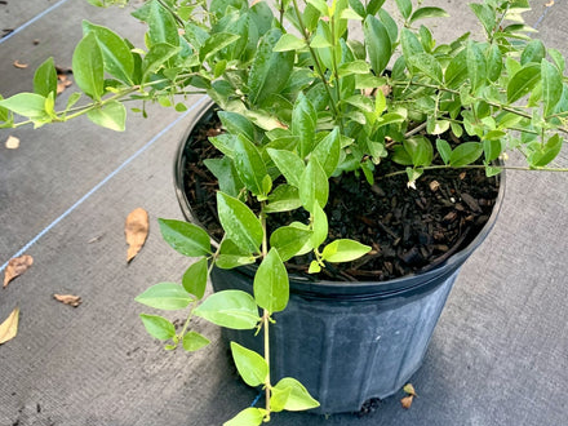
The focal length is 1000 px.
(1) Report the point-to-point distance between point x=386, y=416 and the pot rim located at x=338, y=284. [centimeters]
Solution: 27.8
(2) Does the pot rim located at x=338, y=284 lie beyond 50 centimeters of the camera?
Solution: yes
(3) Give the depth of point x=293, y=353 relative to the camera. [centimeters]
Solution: 93.0
